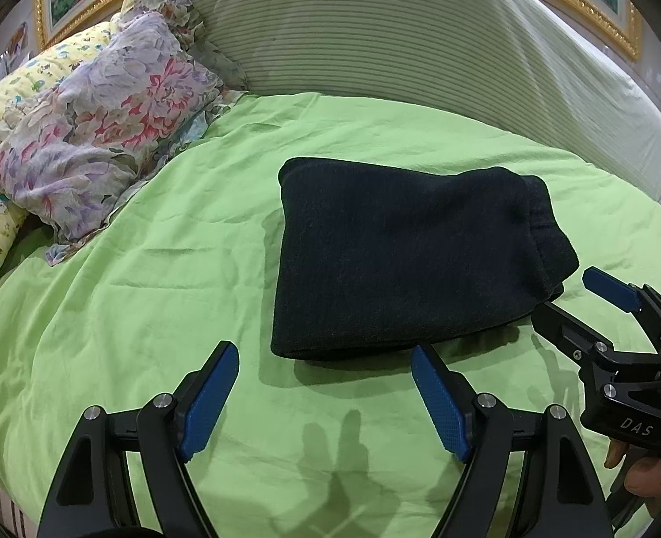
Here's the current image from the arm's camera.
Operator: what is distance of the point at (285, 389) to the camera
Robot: Roughly 18.1 centimeters.
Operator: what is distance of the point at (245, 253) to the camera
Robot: Roughly 25.3 centimeters.
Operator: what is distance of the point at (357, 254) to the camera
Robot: Roughly 18.6 centimeters.
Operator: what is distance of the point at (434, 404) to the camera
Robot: Roughly 8.6 centimeters.
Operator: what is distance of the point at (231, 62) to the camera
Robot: Roughly 38.3 centimeters.
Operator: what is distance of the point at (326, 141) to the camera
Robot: Roughly 35.8 centimeters.
